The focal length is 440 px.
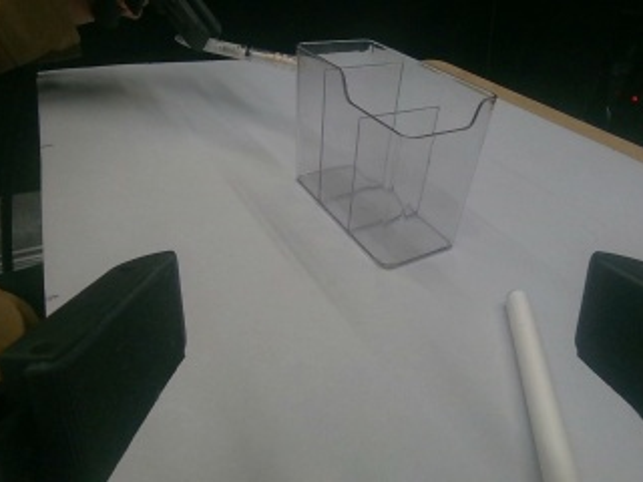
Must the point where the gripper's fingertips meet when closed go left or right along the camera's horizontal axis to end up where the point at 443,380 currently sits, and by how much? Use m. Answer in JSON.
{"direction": "right", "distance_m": 0.046}

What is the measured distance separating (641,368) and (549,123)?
489 millimetres

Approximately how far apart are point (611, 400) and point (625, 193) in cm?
23.6

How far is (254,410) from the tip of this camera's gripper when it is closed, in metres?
0.108

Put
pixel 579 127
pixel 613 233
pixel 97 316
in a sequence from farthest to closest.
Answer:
pixel 579 127 > pixel 613 233 > pixel 97 316

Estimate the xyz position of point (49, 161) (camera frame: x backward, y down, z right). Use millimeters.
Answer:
(-345, -62, -212)

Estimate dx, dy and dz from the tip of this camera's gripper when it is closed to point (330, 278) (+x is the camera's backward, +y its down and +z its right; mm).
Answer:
(-145, 15, -6)

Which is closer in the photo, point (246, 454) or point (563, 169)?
point (246, 454)

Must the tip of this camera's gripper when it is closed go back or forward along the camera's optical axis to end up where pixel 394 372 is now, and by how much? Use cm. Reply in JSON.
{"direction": "forward", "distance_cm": 9.4}

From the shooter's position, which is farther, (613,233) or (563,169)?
(563,169)

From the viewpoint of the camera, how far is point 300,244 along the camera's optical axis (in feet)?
0.923

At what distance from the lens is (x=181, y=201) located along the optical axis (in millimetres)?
312

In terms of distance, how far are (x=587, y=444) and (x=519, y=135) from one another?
1.153 ft

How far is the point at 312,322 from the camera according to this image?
229mm

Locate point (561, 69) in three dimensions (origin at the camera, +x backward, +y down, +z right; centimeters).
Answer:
(-167.1, -67.2, 93.9)

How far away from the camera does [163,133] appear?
39.8 cm

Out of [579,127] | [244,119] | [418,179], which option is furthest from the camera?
[579,127]

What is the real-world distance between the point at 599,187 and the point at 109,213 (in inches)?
15.41

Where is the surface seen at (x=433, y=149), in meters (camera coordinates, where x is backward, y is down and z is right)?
(-0.225, -0.047, 0.058)

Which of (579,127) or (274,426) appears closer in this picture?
(274,426)

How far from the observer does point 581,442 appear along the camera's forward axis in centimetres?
18.3

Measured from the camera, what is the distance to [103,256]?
260 mm

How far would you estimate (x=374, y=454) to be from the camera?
0.572 ft

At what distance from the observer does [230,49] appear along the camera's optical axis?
1.298 ft

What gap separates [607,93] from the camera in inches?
73.99

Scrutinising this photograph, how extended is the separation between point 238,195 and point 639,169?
37.5 cm

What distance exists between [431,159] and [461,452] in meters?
0.140
